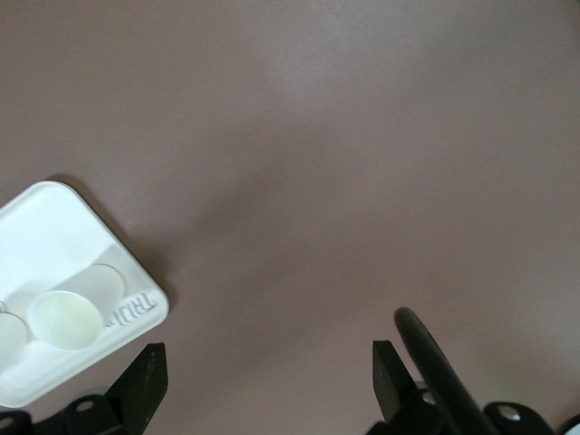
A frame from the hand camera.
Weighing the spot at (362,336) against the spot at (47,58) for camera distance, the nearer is the spot at (47,58).
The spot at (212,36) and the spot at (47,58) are 173 mm apart.
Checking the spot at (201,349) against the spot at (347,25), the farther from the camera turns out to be the spot at (201,349).
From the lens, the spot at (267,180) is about 407 mm away.
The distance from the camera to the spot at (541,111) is 387 mm.
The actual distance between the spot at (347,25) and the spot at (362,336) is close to 381 mm.
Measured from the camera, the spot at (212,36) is 357 mm away.
